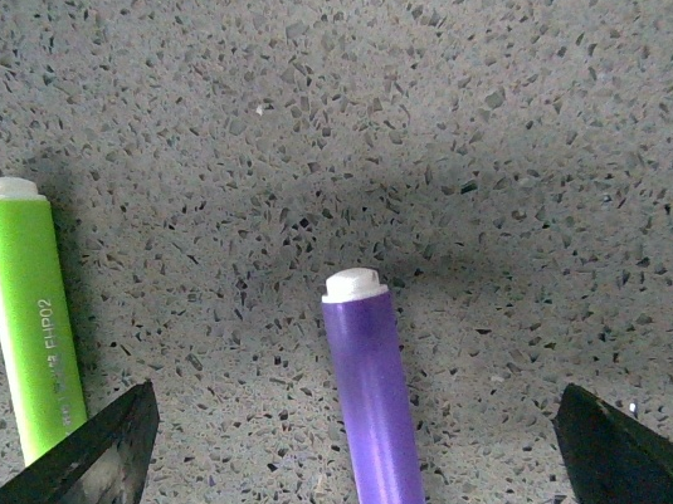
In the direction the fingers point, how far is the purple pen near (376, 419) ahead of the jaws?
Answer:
Approximately 0.006 metres.
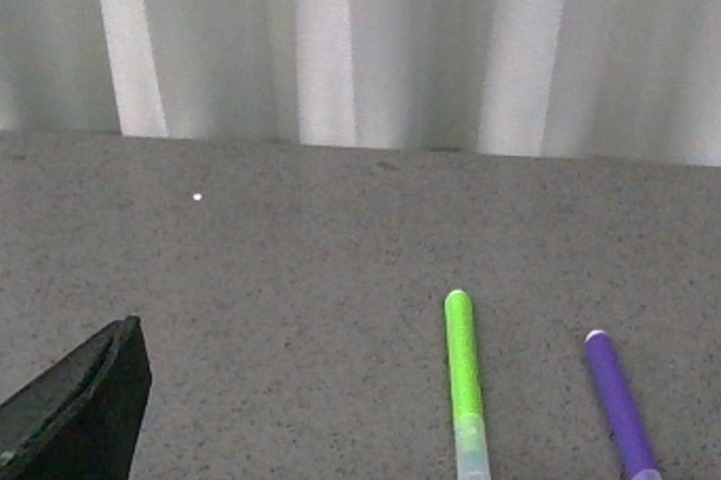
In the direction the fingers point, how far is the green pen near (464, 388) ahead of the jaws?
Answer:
Approximately 0.253 metres.
